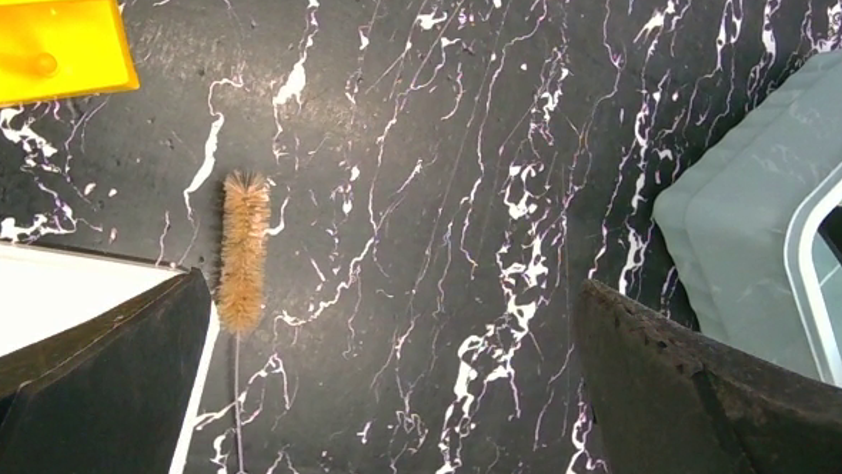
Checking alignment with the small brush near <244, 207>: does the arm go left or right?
Left.
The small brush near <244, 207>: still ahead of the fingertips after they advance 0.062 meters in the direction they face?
Yes.
